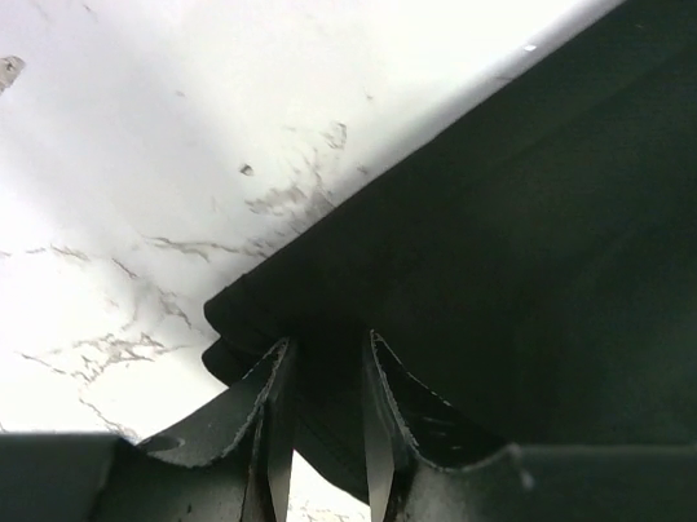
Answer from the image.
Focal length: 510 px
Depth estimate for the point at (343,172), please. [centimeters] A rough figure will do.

13

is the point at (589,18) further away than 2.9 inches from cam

yes

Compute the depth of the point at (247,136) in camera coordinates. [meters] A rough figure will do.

0.13

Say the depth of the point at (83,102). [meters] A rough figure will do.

0.13

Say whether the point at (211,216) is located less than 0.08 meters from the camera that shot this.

no

